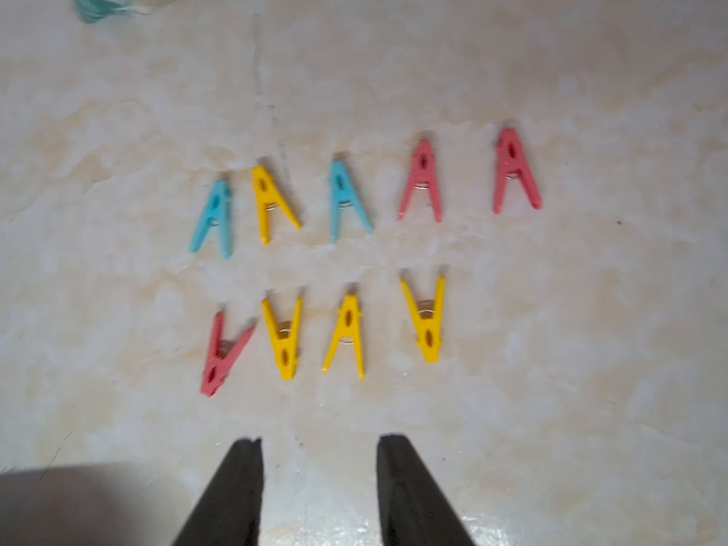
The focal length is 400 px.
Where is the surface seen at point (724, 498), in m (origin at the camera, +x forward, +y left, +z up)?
(0.289, -0.219, -0.128)

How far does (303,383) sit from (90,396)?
175mm

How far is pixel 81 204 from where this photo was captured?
30.7cm

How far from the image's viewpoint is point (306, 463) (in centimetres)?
29.5

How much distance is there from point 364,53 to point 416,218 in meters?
0.129

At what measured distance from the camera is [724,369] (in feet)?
0.958

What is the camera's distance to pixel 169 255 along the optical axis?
0.995 ft

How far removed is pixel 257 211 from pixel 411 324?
0.141m

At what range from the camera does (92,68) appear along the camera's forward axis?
12.29 inches

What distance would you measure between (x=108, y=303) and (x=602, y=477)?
37.3cm

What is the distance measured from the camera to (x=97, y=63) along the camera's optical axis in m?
0.312

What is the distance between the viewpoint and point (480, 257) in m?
0.298

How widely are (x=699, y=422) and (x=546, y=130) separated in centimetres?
20.1

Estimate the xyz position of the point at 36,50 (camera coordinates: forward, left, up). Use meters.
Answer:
(0.315, 0.299, 0.189)

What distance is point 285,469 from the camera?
0.968 feet

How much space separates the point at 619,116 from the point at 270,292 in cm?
27.5

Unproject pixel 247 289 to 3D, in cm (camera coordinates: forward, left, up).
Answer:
(30.0, 9.1, -1.1)

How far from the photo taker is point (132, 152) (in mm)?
308
